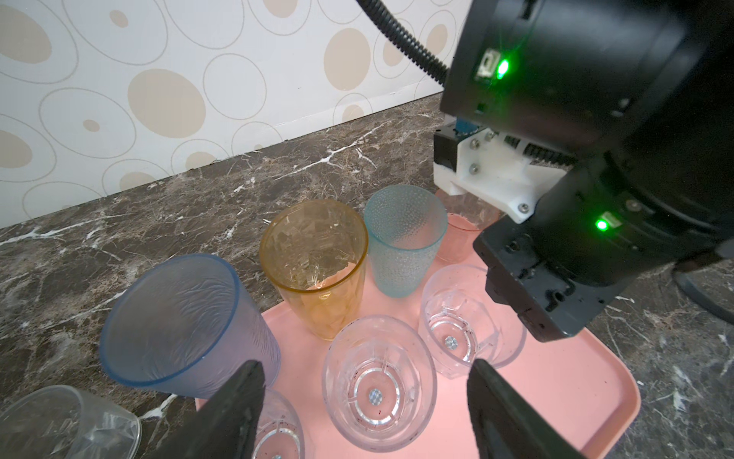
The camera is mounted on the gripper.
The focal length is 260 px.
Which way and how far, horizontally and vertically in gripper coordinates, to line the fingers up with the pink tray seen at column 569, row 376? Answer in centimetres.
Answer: right 21.1 centimetres, down 15.5 centimetres
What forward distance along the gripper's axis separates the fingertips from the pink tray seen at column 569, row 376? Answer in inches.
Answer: 4.2 inches
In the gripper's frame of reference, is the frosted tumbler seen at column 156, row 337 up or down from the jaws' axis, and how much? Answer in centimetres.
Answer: down 5.8 centimetres
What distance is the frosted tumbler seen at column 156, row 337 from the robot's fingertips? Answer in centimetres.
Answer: 17.3 centimetres
